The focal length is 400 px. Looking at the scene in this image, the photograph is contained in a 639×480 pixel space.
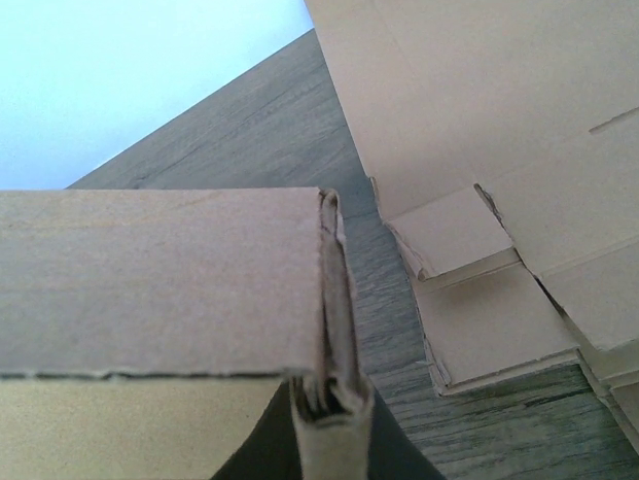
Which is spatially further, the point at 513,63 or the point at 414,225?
the point at 513,63

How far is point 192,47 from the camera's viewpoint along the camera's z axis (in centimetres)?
46.0

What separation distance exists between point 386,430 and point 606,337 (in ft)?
0.382

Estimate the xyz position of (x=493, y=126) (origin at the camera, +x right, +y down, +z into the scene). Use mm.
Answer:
(105, -69, 241)

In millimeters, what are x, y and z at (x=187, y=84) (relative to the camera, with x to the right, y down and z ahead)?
(-163, -191, 494)

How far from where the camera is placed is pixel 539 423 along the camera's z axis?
0.170 m

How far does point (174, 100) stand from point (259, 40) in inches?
5.27

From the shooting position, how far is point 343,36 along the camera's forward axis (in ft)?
1.186

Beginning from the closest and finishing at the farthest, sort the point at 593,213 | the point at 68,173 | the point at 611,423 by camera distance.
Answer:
the point at 611,423
the point at 593,213
the point at 68,173

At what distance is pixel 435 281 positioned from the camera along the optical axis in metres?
0.214

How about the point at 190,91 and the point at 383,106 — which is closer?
the point at 383,106

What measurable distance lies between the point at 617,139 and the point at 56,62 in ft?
1.750

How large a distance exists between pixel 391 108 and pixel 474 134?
0.067m

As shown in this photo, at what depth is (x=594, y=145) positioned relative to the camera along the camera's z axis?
20.6cm

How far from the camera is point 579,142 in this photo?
210mm

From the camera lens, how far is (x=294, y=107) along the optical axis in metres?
0.378

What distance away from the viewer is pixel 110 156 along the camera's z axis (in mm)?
561
